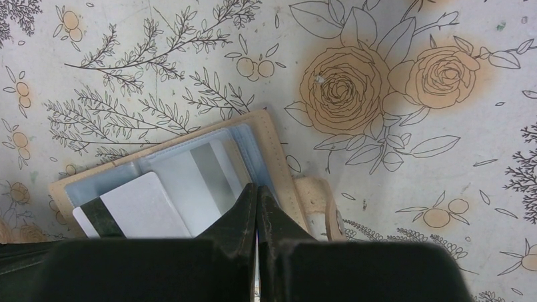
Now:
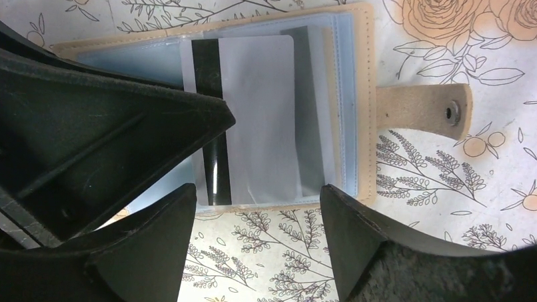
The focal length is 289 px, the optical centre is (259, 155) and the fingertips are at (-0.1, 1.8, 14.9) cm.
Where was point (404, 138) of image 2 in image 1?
[358, 223]
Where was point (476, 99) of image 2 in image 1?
[417, 173]
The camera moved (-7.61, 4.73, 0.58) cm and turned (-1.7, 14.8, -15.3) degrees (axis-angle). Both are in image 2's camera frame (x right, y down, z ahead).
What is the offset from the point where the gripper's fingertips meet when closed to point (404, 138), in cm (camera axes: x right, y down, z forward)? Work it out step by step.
Match in image 1: (358, 223)
Lens distortion: small
Corrected for the turn = (358, 223) rotated by (1.7, -14.8, 15.3) degrees = (261, 224)
Shift in x = 261 - 404 = -143 px
Pixels from centre = 261 - 259 = 2 px
Depth = (focal length * move right - pixels from centre * move ahead) / shift = (289 * (-7.61) - 2 * 0.58) / (-143) = (-2199.29 - 1.16) / (-143) = -2200.45 / (-143) = 15.4 cm
Right of the camera = (x - centre x) * depth / focal length = (404 - 259) * 15.4 / 289 = 7.7 cm
Down from the camera = (y - centre y) * depth / focal length = (138 - 155) * 15.4 / 289 = -0.9 cm
From the fingertips = (right, down, depth) - fingertips = (7.7, -0.9, 15.4) - (-0.1, 1.8, 14.9) = (7.8, -2.7, 0.5) cm
If I closed now, would that point be between the fingertips? no
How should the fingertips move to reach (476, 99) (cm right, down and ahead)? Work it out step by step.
Match in image 1: (417, 173)
Lens distortion: small
Corrected for the turn = (417, 173) rotated by (1.7, -14.8, 15.3) degrees = (323, 191)
Shift in x = 323 - 476 = -153 px
Pixels from centre = 323 - 259 = 64 px
Depth = (focal length * move right - pixels from centre * move ahead) / shift = (289 * (-7.61) - 64 * 0.58) / (-153) = (-2199.29 - 37.12) / (-153) = -2236.41 / (-153) = 14.6 cm
Right of the camera ~ 11.1 cm
Down from the camera ~ -2.9 cm
From the fingertips = (right, down, depth) - fingertips = (11.1, -2.9, 14.6) - (-0.1, 1.8, 14.9) = (11.2, -4.7, -0.3) cm
If I closed now, would that point be between the fingertips? no
